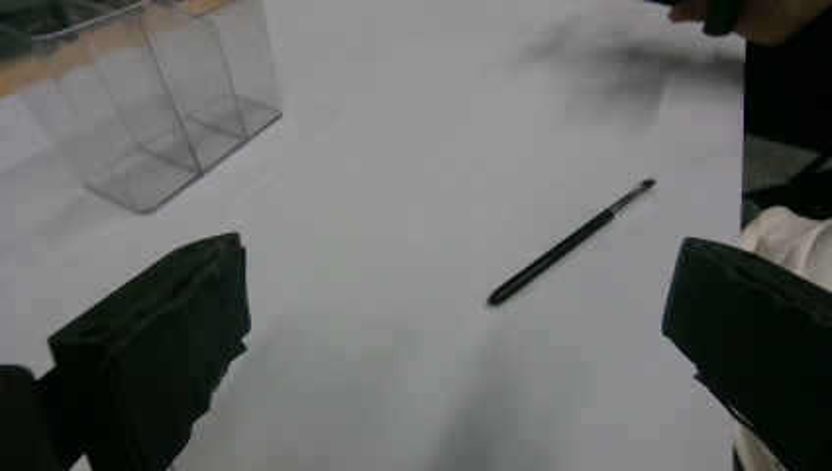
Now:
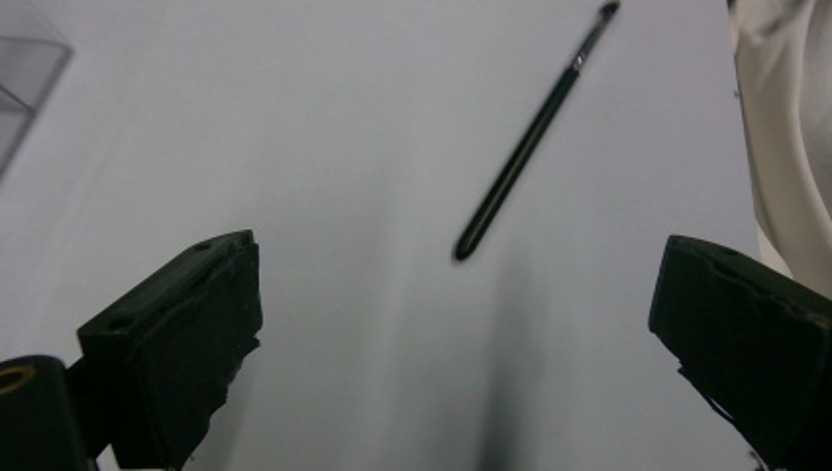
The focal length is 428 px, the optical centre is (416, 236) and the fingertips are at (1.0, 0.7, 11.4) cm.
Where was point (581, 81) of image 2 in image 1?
[615, 222]
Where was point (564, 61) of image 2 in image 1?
[604, 207]
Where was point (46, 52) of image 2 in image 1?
[266, 113]
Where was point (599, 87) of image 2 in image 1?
[627, 229]
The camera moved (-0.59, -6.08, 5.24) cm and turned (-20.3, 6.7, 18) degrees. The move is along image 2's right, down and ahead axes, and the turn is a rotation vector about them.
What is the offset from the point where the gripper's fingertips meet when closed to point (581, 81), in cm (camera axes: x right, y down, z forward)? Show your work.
Match in image 1: (615, 222)
Lens distortion: small
Corrected for the turn = (615, 222) rotated by (20.3, -6.7, -18) degrees = (535, 9)
Shift in y = 9 - 81 = -72 px
Pixels from centre = 9 - 236 = -227 px
Depth = (focal length · move down - pixels from centre · move ahead) / shift = (428 · (-6.08) - (-227) · 5.24) / (-72) = (-2602.24 - (-1189.48)) / (-72) = -1412.76 / (-72) = 19.6 cm
Right of the camera = (x - centre x) · depth / focal length = (581 - 416) · 19.6 / 428 = 7.6 cm
Down from the camera = (y - centre y) · depth / focal length = (81 - 236) · 19.6 / 428 = -7.1 cm
From the fingertips = (right, down, depth) - fingertips = (7.6, -7.1, 19.6) - (1.0, 0.7, 11.4) = (6.6, -7.8, 8.2) cm
If I closed now, would that point be between the fingertips? no
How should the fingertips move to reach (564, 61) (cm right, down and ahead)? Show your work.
Match in image 1: (604, 207)
Lens distortion: small
Corrected for the turn = (604, 207) rotated by (20.3, -6.7, -18) degrees = (521, -5)
Shift in y = -5 - 61 = -66 px
Pixels from centre = -5 - 236 = -241 px
Depth = (focal length · move down - pixels from centre · move ahead) / shift = (428 · (-6.08) - (-241) · 5.24) / (-66) = (-2602.24 - (-1262.84)) / (-66) = -1339.4 / (-66) = 20.3 cm
Right of the camera = (x - centre x) · depth / focal length = (564 - 416) · 20.3 / 428 = 7.0 cm
Down from the camera = (y - centre y) · depth / focal length = (61 - 236) · 20.3 / 428 = -8.3 cm
From the fingertips = (right, down, depth) - fingertips = (7.0, -8.3, 20.3) - (1.0, 0.7, 11.4) = (6.0, -9.0, 8.9) cm
If I closed now, would that point be between the fingertips? no
